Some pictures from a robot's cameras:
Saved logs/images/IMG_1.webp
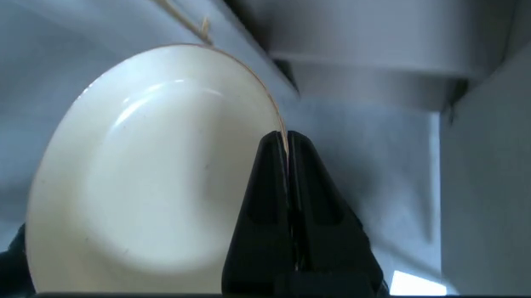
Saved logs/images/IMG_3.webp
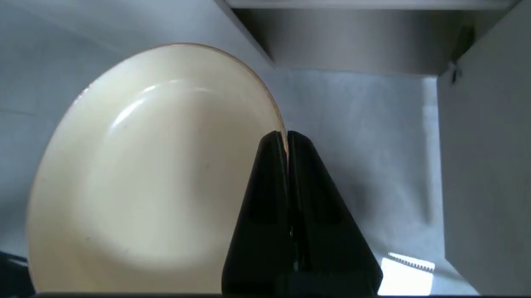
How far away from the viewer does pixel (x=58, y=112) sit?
About 65.6 cm.
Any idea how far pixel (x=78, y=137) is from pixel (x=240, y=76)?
About 11.1 cm.
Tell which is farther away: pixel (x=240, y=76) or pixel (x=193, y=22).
Pixel (x=193, y=22).
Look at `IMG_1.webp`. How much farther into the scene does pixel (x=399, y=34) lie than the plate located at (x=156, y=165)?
About 29.7 cm.
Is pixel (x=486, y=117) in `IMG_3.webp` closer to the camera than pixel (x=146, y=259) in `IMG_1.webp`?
No.
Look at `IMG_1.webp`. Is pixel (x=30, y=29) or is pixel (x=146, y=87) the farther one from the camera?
Pixel (x=30, y=29).
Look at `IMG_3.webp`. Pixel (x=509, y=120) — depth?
About 28.9 cm.
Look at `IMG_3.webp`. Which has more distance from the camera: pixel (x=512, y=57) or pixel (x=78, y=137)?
Pixel (x=512, y=57).
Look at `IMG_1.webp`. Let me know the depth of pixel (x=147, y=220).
About 17.8 cm.
